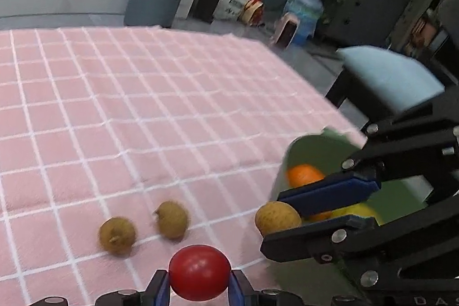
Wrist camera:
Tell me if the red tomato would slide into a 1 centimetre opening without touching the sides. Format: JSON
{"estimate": false}

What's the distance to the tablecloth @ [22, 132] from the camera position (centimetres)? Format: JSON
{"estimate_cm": 28}

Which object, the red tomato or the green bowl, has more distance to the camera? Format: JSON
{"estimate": "green bowl"}

